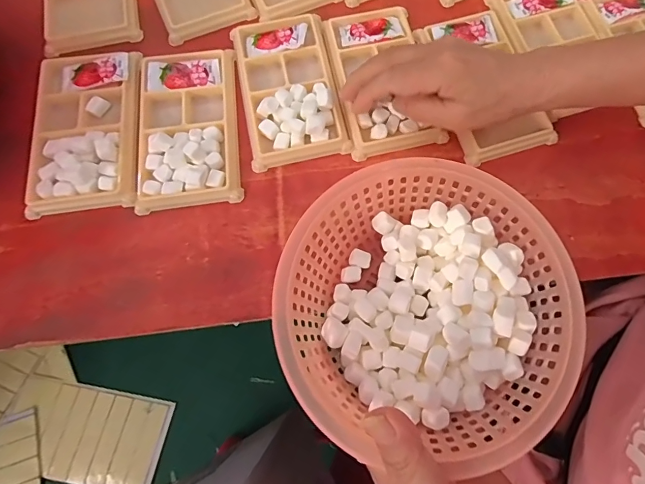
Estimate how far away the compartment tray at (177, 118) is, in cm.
32.1
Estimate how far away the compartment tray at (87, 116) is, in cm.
31.5
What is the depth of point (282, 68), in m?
0.324
